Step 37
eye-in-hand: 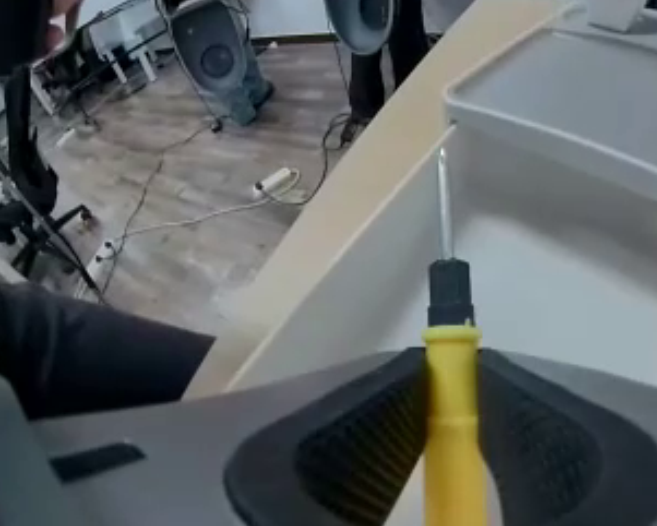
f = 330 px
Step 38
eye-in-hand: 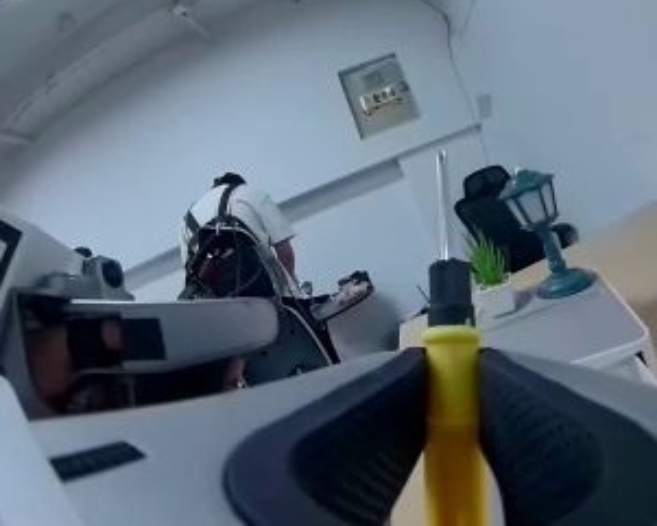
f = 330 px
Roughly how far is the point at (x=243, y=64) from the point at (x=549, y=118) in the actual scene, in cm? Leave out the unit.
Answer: 233.8
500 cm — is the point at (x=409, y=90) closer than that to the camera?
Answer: yes
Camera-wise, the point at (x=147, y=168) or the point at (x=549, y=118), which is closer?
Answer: point at (x=549, y=118)
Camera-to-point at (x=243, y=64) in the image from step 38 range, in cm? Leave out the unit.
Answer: 243.7
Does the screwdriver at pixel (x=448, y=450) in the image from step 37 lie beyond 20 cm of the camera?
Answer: no
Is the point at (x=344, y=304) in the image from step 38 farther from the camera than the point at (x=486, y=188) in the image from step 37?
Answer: yes
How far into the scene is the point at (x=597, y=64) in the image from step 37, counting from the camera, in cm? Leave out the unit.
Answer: 13.5
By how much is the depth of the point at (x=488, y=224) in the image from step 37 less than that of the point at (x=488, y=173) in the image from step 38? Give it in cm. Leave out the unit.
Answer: 172.9
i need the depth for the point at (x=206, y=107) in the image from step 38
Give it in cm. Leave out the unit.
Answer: 255.5
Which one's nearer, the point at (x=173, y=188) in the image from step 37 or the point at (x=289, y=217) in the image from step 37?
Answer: point at (x=289, y=217) in the image from step 37
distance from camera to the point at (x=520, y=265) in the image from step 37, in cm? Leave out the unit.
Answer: 16.3
